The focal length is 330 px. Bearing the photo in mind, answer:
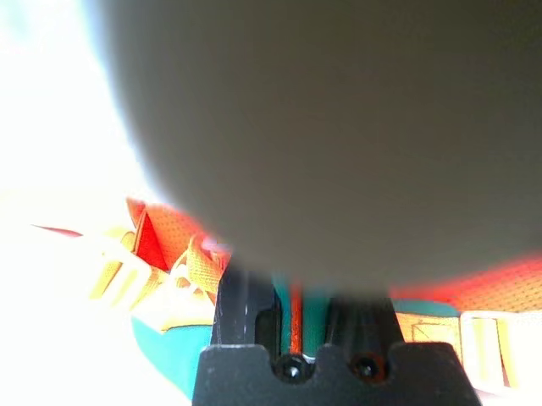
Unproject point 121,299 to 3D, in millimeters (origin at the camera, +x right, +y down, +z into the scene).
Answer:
(-64, 43, 148)

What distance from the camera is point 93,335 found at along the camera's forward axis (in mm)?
194

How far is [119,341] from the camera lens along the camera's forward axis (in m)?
0.192

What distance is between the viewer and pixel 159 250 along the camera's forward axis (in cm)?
15.5

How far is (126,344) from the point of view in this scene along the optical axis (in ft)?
0.628

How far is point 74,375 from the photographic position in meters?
0.188

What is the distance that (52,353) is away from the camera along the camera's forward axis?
195mm

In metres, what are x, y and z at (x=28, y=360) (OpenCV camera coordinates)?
(-0.139, 0.092, 0.193)

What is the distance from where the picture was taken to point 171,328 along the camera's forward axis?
5.71 inches

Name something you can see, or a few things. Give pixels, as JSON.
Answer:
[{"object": "backpack", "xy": [297, 309]}]

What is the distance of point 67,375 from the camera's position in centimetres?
18.8
